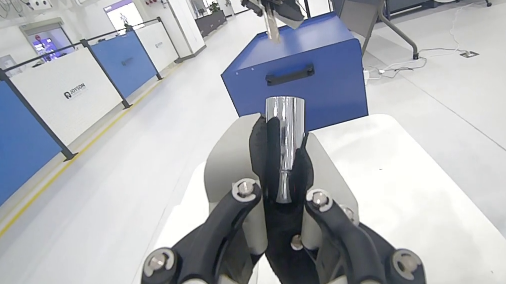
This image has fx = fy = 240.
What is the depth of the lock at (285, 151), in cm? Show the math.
Physical span ~ 5.3 cm
Edge pixels: (285, 96), (285, 203)
Apparent span = 203 - 96 = 107 px
Distance = focal length * physical span / apparent span = 240 * 5.3 / 107 = 11.9 cm
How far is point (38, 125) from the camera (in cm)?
266.1
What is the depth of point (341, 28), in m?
0.814
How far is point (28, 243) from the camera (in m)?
1.689
